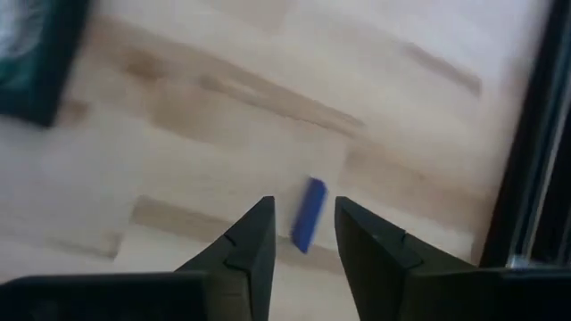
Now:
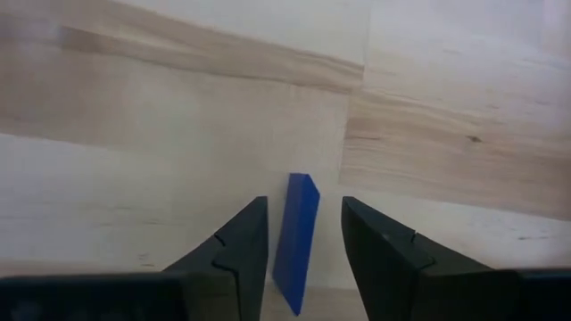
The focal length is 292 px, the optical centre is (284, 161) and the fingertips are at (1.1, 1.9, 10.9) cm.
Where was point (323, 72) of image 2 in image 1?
[339, 122]
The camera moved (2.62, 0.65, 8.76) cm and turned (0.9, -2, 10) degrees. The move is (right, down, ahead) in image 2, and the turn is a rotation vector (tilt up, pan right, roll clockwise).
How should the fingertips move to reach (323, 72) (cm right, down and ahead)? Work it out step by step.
Match in image 1: (339, 122)
Lens distortion: small
Corrected for the turn = (339, 122) rotated by (-0.9, 2, -10) degrees = (342, 117)
Parallax in y = 117 − 72 = 45 px
Pixels from centre = 117 − 161 = -44 px
Depth = (focal length × move down − pixels from centre × move ahead) / parallax = (292 × 0.65 − (-44) × 8.76) / 45 = (189.8 − (-385.44)) / 45 = 575.24 / 45 = 12.8 cm
Right of the camera = (x − centre x) × depth / focal length = (323 − 284) × 12.8 / 292 = 1.7 cm
Down from the camera = (y − centre y) × depth / focal length = (72 − 161) × 12.8 / 292 = -3.9 cm
From the fingertips = (right, down, depth) − fingertips = (1.7, -3.9, 12.8) − (1.1, 1.9, 10.9) = (0.6, -5.8, 1.9) cm
Between the fingers? no
